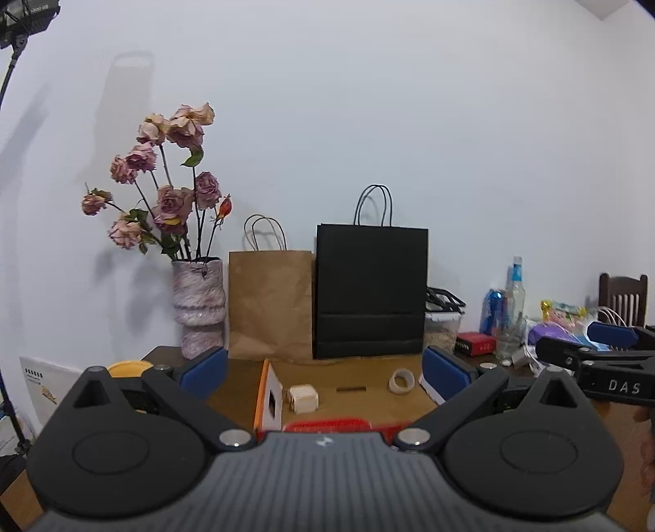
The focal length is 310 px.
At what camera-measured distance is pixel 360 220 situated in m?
0.766

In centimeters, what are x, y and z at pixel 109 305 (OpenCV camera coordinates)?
(-64.7, 9.7, 74.2)

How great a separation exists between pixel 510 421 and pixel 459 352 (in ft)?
2.579

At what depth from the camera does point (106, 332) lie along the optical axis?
2.458 ft

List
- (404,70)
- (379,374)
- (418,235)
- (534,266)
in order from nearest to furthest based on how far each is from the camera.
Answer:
(379,374) < (418,235) < (404,70) < (534,266)

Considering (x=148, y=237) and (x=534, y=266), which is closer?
(x=148, y=237)

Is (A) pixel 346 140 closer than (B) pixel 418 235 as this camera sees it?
No

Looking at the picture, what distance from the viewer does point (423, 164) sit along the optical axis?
0.762 metres

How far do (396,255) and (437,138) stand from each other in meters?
0.379

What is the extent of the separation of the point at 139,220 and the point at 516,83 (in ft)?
3.993

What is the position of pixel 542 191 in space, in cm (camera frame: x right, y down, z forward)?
(71.3, -27.0, 79.6)

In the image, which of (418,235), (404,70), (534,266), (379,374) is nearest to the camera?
(379,374)

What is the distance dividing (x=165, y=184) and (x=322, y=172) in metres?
0.420

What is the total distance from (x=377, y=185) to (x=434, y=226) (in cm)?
19.0

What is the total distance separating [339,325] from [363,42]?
800mm

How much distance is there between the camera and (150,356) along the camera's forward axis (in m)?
0.662

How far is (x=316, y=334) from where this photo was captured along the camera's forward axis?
26.91 inches

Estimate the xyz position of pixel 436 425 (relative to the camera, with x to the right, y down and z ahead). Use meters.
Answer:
(0.027, 0.037, 0.064)

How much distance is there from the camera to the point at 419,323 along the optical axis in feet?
2.264

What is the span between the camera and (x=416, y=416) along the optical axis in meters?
0.468

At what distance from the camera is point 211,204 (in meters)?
0.565

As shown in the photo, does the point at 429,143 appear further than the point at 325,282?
Yes

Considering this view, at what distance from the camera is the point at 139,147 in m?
0.468
